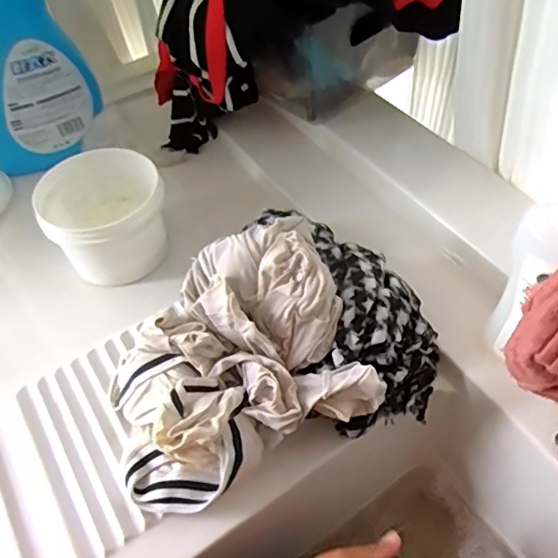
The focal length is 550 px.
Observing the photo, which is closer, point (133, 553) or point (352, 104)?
point (133, 553)

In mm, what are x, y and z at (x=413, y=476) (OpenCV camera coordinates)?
(142, 206, 587)

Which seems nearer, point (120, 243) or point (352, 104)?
point (120, 243)

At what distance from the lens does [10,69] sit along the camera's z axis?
2.090ft

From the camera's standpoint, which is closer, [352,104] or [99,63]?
[352,104]

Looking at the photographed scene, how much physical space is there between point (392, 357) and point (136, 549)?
9.80 inches

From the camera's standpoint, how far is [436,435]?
538 millimetres

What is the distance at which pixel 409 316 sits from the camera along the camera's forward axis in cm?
48.0

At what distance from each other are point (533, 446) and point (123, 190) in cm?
48.7

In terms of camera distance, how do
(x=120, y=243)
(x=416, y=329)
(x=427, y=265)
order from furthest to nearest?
(x=427, y=265) → (x=120, y=243) → (x=416, y=329)

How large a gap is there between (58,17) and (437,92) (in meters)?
0.56

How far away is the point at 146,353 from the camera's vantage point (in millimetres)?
477

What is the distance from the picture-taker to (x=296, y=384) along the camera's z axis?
43.7cm

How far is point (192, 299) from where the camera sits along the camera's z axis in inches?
18.92

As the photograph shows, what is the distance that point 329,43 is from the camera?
22.67 inches

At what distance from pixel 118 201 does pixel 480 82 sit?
0.41m

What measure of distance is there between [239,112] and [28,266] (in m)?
0.33

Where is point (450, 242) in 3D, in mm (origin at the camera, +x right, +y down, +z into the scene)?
(185, -40, 588)

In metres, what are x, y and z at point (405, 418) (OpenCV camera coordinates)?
(0.112, 0.123, 0.494)

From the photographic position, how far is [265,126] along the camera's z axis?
0.70 meters

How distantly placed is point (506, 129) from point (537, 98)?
0.06m

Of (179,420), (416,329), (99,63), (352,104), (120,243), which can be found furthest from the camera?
(99,63)

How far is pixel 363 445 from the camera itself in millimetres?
497
